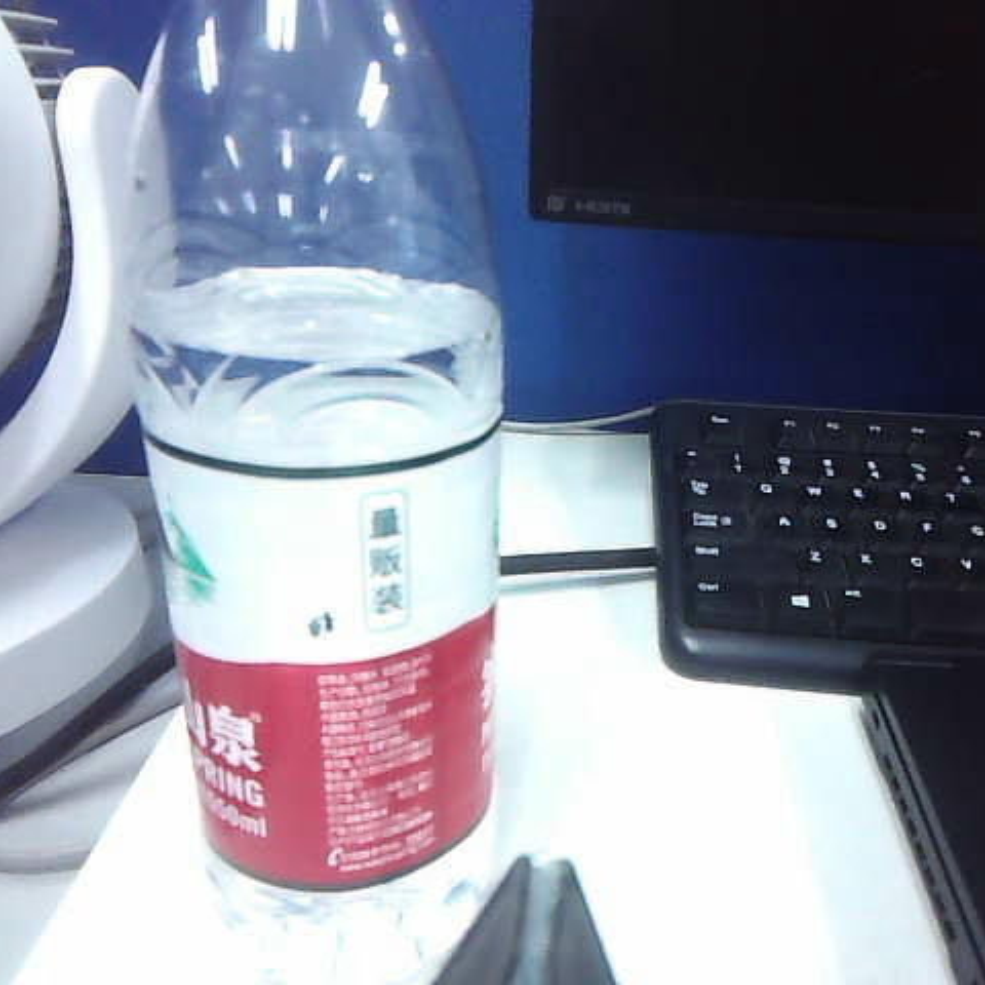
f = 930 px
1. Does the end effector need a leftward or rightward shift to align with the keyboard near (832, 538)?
Right, judging by the image.
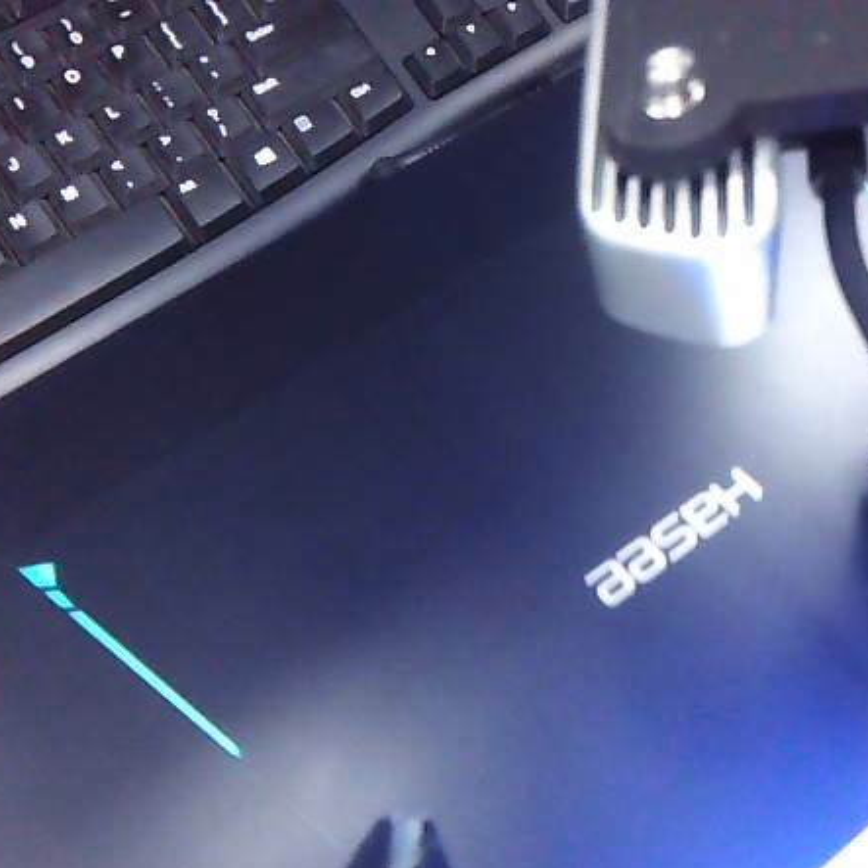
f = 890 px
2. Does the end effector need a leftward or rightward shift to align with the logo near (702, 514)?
Right, judging by the image.
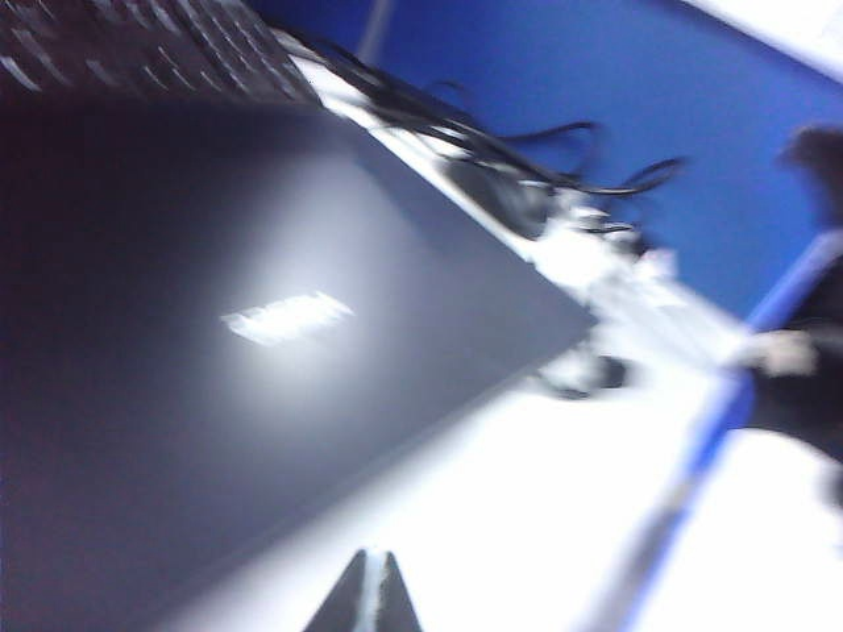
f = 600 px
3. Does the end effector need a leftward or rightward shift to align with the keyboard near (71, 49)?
Left, judging by the image.
